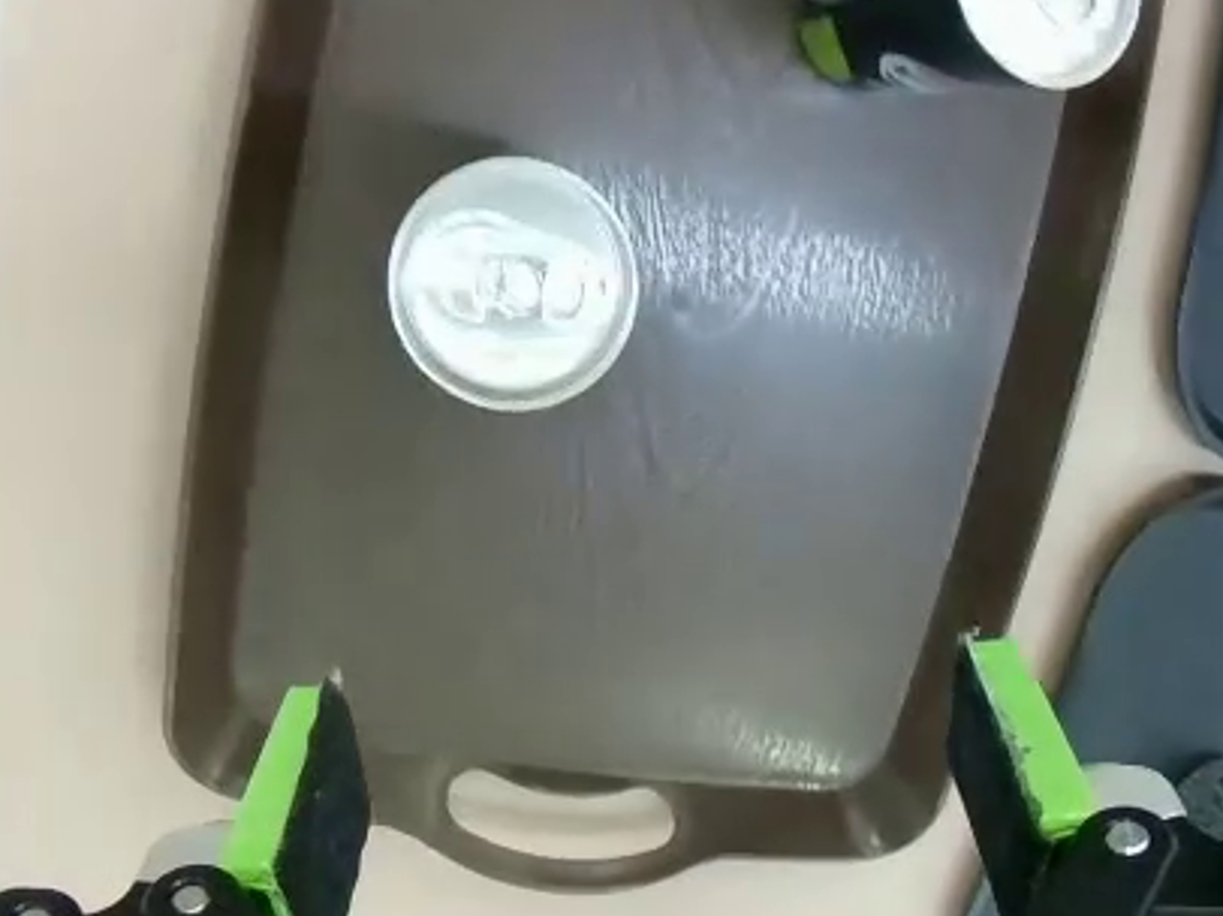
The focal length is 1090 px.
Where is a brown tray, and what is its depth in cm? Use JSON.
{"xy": [643, 522], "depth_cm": 36.9}
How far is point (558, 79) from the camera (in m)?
0.333
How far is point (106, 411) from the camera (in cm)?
34.1
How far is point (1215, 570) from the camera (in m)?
0.414
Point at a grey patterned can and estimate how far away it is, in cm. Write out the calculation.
Pixel: (510, 284)
Opposite edges: (512, 158), (512, 411)
Apparent size = 411 − 158 = 253 px
Physical size ≈ 5.3 cm
Distance = focal length × physical size ÷ apparent size = 1090 × 5.3 ÷ 253 = 22.8 cm
